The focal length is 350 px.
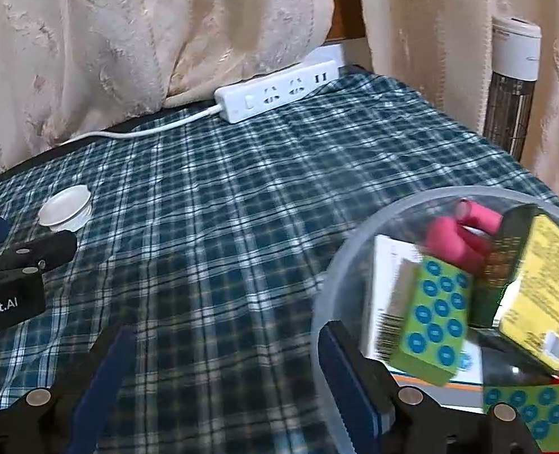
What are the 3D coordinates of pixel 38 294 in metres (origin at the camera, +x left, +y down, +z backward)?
(0.097, 0.027, -0.114)

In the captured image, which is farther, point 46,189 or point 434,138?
point 46,189

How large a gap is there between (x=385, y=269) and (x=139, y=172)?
0.992ft

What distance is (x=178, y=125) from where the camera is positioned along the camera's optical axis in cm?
41.8

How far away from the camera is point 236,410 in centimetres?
16.3

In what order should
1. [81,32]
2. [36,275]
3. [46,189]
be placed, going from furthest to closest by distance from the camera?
[46,189] → [81,32] → [36,275]

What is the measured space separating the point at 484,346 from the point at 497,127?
565mm

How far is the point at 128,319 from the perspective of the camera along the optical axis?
0.706ft

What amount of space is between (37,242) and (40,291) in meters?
0.046

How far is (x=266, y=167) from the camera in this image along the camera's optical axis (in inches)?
13.17

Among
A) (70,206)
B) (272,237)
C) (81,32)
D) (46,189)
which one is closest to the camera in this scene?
(272,237)

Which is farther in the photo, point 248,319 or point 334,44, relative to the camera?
point 334,44

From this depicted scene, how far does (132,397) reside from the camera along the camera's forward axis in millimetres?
171

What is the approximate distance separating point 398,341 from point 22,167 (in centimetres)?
60.2

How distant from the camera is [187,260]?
0.817ft

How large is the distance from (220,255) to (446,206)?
0.167m

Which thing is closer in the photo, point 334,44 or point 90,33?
point 90,33

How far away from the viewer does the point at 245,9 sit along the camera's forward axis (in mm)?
397

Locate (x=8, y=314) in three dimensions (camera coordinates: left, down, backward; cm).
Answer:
(10.3, 3.4, -10.1)

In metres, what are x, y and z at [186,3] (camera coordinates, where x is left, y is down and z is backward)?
(0.114, -0.306, -0.387)

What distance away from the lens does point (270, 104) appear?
1.460 feet

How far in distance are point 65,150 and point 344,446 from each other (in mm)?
555

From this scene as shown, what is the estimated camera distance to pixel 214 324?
0.208m
